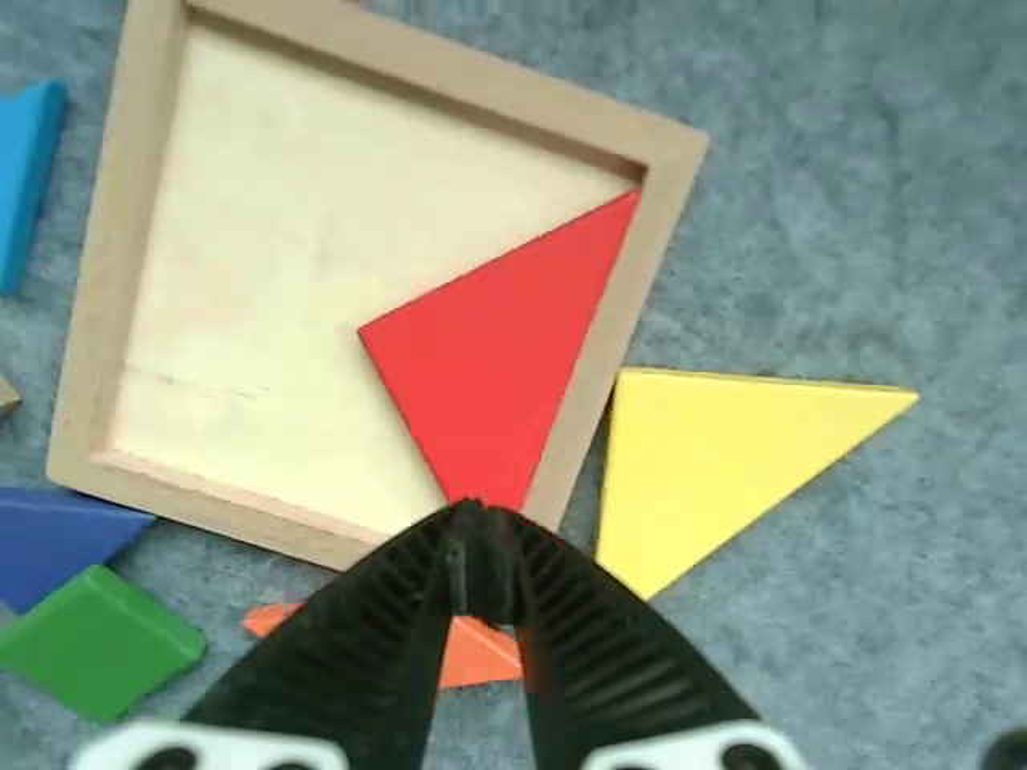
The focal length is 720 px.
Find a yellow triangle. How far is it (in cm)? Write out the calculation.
Location: (722, 451)
Endpoints: (680, 371), (777, 503)
Size in the image = sqrt((777 - 680)^2 + (503 - 371)^2) = 164 px
Actual size ≈ 3.9 cm
Distance = focal length * actual size / size in the image = 720 * 3.9 / 164 = 17.1 cm
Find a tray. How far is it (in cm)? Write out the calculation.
Location: (113, 241)
Endpoints: (271, 549), (430, 33)
Size in the image = sqrt((430 - 271)^2 + (549 - 33)^2) = 540 px
Actual size ≈ 12.1 cm
Distance = focal length * actual size / size in the image = 720 * 12.1 / 540 = 16.1 cm
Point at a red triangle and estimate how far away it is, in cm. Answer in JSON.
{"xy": [499, 361], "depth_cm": 16.2}
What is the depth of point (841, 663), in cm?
18.7
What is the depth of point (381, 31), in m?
0.15
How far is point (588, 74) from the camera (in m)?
0.16
